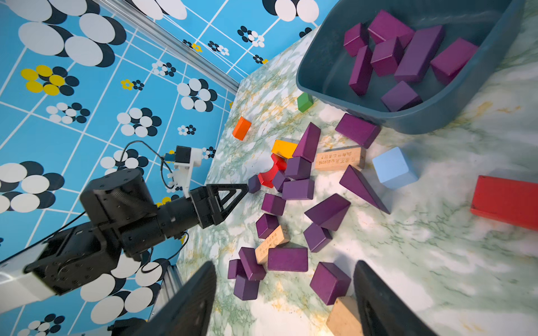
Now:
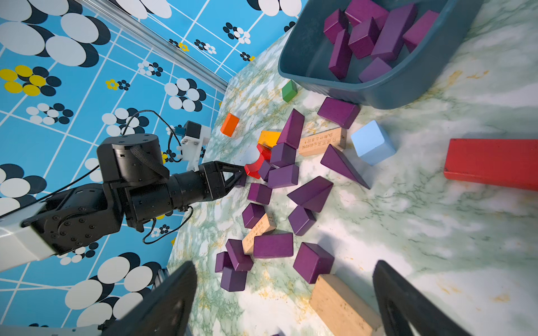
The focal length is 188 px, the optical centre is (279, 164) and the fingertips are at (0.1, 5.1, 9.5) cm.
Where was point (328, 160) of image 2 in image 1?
[347, 182]
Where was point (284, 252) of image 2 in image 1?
[299, 267]
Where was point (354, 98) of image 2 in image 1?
[374, 120]
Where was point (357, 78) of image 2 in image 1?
[379, 99]
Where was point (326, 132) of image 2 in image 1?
[345, 150]
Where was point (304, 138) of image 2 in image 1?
[321, 153]
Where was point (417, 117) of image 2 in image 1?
[442, 146]
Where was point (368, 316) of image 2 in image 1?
out of view
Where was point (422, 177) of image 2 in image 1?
[445, 209]
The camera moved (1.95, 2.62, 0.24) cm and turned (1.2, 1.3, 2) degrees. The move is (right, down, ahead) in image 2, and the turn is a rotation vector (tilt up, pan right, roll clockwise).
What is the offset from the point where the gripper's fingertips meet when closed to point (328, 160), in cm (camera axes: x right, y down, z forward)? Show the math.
In image 1: (347, 182)
Lens distortion: small, but non-square pixels can throw off triangulation
Estimated depth: about 22.6 cm
Right of the camera = (x - centre x) * depth / focal length = (328 - 279) * 22.6 / 188 = 5.9 cm
Down from the camera = (y - centre y) * depth / focal length = (160 - 164) * 22.6 / 188 = -0.5 cm
From the fingertips = (right, down, depth) - fingertips = (5.9, -0.5, 22.6) - (0.1, 5.1, 9.5) = (5.8, -5.6, 13.1) cm
Would the fingertips close on that exact spot? no
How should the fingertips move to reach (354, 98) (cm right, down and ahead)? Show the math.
In image 1: (374, 120)
Lens distortion: small, but non-square pixels can throw off triangulation
Estimated depth: about 22.9 cm
Right of the camera: about 9.0 cm
Down from the camera: about -7.4 cm
From the fingertips = (right, down, depth) - fingertips = (9.0, -7.4, 22.9) - (0.1, 5.1, 9.5) = (8.9, -12.5, 13.4) cm
Would the fingertips close on that exact spot? no
